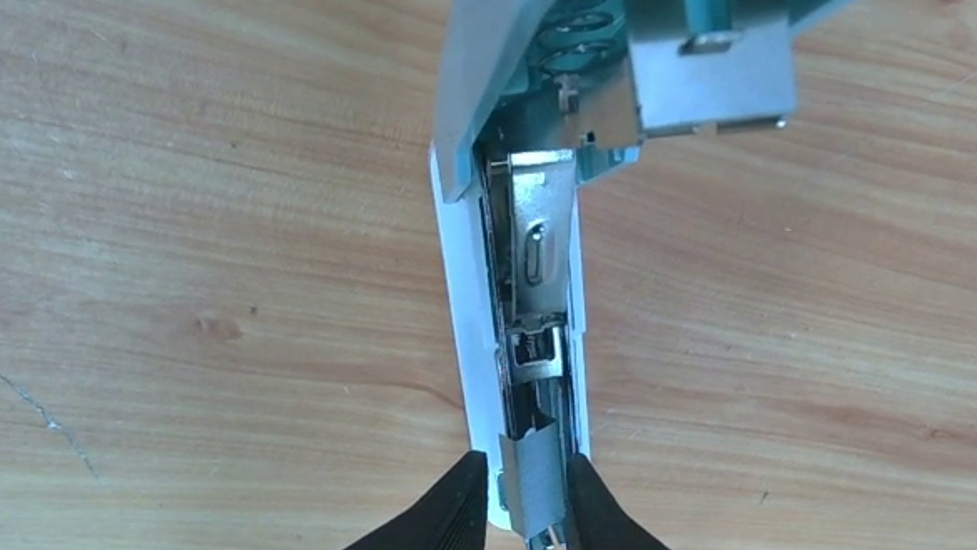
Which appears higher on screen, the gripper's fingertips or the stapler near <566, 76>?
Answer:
The stapler near <566, 76>
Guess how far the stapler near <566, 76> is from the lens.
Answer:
About 81 mm
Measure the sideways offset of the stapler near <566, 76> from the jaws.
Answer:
8 mm to the right
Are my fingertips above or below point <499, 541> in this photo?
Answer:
Above
